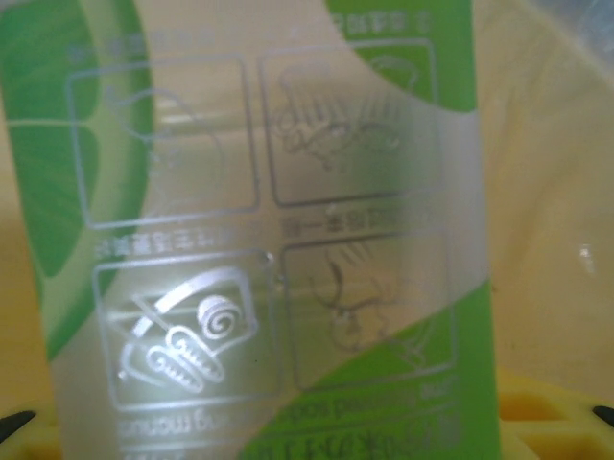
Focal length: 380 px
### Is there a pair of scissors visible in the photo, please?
No, there isn't.

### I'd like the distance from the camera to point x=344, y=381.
53 millimeters

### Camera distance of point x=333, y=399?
53 millimeters

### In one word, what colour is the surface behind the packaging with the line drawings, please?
Yellow

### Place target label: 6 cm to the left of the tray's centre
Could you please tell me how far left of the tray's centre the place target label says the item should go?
The label says it should go 6 cm to the left of the tray's centre.

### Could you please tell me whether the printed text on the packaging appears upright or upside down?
The printed text appears upside down.

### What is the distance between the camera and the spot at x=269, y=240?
52 millimeters

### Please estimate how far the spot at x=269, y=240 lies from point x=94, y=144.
27 millimeters

